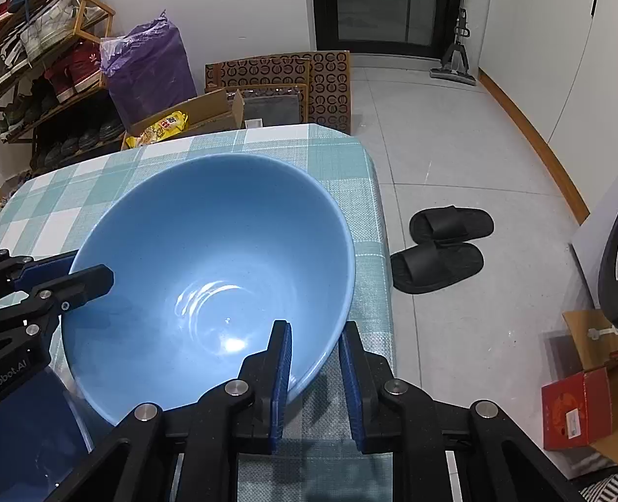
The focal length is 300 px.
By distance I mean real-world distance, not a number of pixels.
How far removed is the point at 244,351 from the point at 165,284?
7.6 centimetres

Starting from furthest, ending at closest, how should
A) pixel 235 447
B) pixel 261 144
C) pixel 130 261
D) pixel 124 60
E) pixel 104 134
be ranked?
pixel 104 134 → pixel 124 60 → pixel 261 144 → pixel 130 261 → pixel 235 447

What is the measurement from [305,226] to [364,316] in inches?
3.10

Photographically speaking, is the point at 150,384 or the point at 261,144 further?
the point at 261,144

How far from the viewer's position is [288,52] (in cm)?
85.2

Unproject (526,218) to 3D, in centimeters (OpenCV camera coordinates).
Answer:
(70.9, -11.1, 79.0)

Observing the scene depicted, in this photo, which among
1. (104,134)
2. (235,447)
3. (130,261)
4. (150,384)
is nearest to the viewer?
(235,447)

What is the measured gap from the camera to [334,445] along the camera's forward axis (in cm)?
15.9

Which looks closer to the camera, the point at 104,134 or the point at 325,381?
the point at 325,381

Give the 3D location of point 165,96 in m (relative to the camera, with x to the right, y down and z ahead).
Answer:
(-0.433, -0.467, 0.746)

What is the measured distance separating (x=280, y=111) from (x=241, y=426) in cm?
96.8

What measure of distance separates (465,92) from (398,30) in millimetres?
496

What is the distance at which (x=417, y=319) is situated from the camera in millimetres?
650

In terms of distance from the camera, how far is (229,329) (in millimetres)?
198

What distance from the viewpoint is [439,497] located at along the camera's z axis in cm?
3.9

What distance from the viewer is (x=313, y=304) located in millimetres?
174

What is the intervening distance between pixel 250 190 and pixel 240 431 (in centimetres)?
15.8

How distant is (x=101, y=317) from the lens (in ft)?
0.497

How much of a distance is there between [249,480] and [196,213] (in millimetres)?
187

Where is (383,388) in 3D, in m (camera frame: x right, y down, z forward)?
(0.021, 0.038, 0.076)

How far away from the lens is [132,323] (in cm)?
17.0

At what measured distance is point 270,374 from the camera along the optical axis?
8.4 cm

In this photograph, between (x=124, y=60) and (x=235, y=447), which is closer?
(x=235, y=447)
